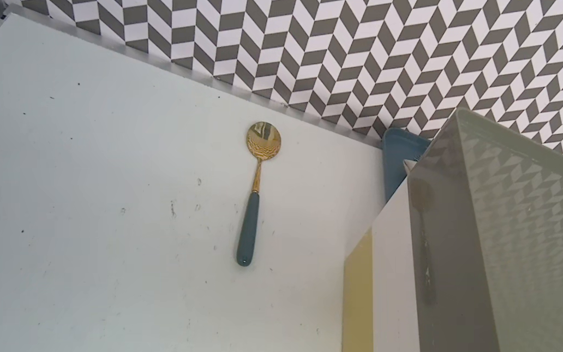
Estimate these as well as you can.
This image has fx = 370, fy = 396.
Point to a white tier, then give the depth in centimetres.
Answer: <394, 297>, 28.1 centimetres
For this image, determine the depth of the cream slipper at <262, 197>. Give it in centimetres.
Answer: There isn't a cream slipper in this view.
